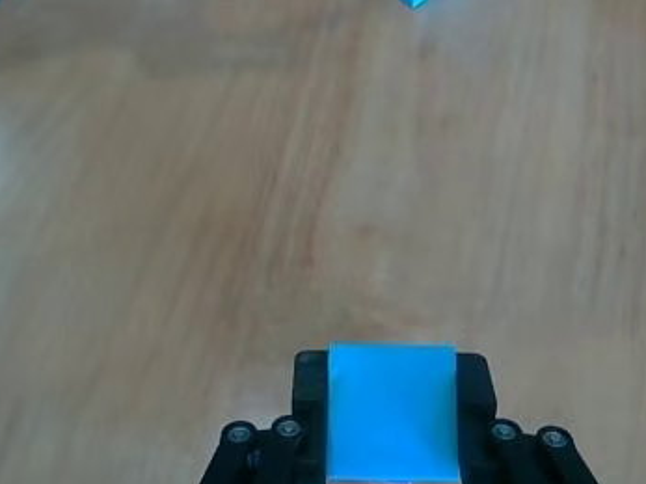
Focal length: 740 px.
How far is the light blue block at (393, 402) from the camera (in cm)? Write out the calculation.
Actual size ≈ 2.8 cm
Edges: (393, 345), (393, 481)
Size in pixels = 481 - 345 = 136 px
Depth = focal length * actual size / size in pixels = 740 * 2.8 / 136 = 15.2 cm
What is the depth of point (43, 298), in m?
0.25
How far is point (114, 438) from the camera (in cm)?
22.6
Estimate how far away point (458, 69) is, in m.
0.29
